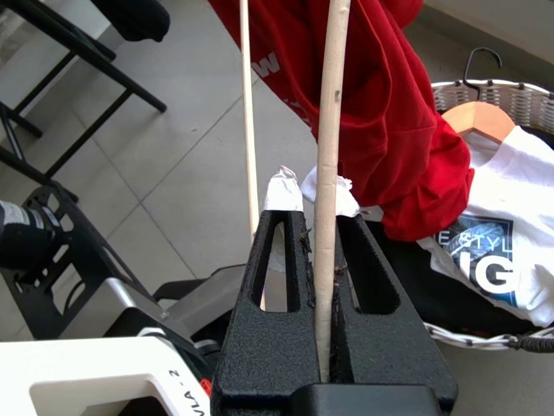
Query: Depth-wise, how much farther is the spot at (241, 234) than the spot at (467, 215) (m)?
Result: About 0.53m.
Query: Looking at this photo, what's the depth of the spot at (102, 149) (m)?
Result: Estimated at 1.35m.
Query: Which is nearer in depth, the spot at (125, 328) or the spot at (171, 99)?
Result: It looks like the spot at (125, 328) is nearer.
Query: the spot at (64, 77) further than 2m from cam
Yes or no?
Result: No
Query: how far away is the spot at (75, 186) from the camera in this shot
Use m.
Result: 1.34m, roughly.
Query: How distant is the spot at (75, 186) from the spot at (64, 77) (m)?
Result: ~0.49m
